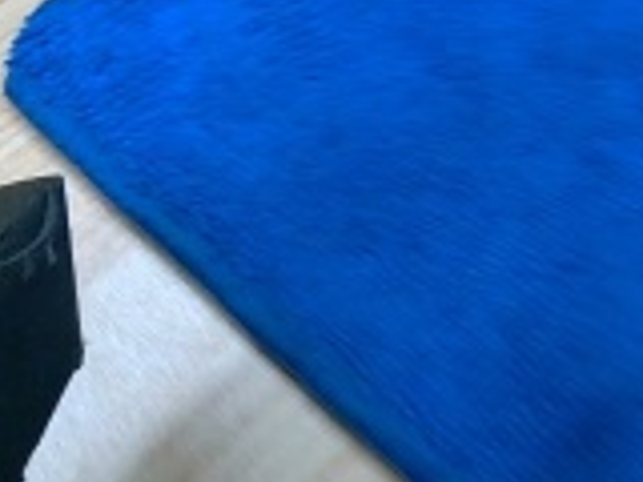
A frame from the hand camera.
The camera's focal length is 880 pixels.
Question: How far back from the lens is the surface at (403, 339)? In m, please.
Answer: 0.125 m.

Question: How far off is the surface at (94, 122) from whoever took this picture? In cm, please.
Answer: 14.2 cm.

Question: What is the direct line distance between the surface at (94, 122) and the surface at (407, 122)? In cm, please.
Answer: 5.1 cm.

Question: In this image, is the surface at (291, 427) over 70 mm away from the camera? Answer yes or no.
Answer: Yes.

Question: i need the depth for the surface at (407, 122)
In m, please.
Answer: 0.141 m.

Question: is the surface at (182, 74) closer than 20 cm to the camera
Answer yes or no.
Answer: Yes.

